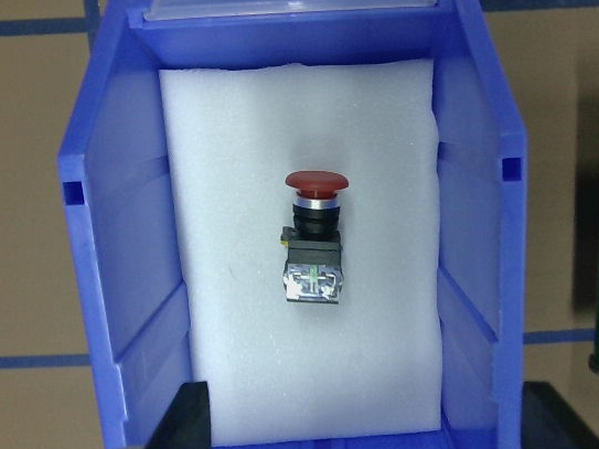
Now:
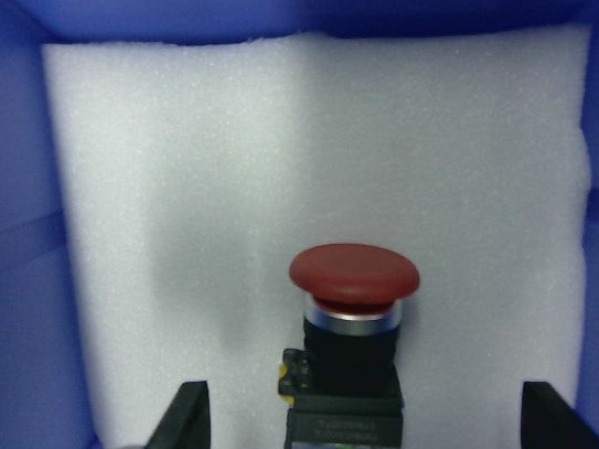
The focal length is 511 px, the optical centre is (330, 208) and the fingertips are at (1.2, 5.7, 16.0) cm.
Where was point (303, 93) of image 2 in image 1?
[291, 94]
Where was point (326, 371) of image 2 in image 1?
[304, 229]
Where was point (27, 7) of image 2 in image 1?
[153, 50]
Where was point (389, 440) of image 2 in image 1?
[334, 262]
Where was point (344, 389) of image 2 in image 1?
[313, 238]
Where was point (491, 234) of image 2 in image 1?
[389, 166]
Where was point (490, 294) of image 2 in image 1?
[390, 198]
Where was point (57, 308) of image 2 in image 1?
[165, 205]
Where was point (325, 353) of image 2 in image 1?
[304, 219]
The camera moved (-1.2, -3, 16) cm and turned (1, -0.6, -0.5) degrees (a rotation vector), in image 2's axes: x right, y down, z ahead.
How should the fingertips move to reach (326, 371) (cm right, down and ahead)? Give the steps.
Same point in image 1: (304, 229)
Lens distortion: small
With the camera's turn undone = (304, 229) rotated by (-1, 0.6, 0.5) degrees = (309, 238)
Disparity in y = 238 − 371 = -133 px
Pixels from centre = 238 − 208 = 30 px
Depth = (focal length × move down − pixels from centre × move ahead) / disparity = (511 × (-3) − 30 × 16) / (-133) = (-1533 − 480) / (-133) = -2013 / (-133) = 15.1 cm
Right of the camera = (x − centre x) × depth / focal length = (326 − 330) × 15.1 / 511 = -0.1 cm
Down from the camera = (y − centre y) × depth / focal length = (371 − 208) × 15.1 / 511 = 4.8 cm
Offset = (right, down, depth) − fingertips = (-0.1, 4.8, 15.1) − (1.2, 5.7, 16.0) = (-1.3, -0.9, -0.9) cm
If I closed now, would that point be between the fingertips? maybe
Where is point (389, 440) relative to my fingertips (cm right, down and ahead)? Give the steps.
Same point in image 1: (334, 262)
Lens distortion: small
With the camera's turn undone = (334, 262) rotated by (-1, 0.6, 0.5) degrees = (339, 271)
Disparity in y = 271 − 440 = -169 px
Pixels from centre = 271 − 208 = 63 px
Depth = (focal length × move down − pixels from centre × move ahead) / disparity = (511 × (-3) − 63 × 16) / (-169) = (-1533 − 1008) / (-169) = -2541 / (-169) = 15.0 cm
Right of the camera = (x − centre x) × depth / focal length = (389 − 330) × 15.0 / 511 = 1.7 cm
Down from the camera = (y − centre y) × depth / focal length = (440 − 208) × 15.0 / 511 = 6.8 cm
Offset = (right, down, depth) − fingertips = (1.7, 6.8, 15.0) − (1.2, 5.7, 16.0) = (0.5, 1.1, -1.0) cm
If I closed now, would that point be between the fingertips? yes
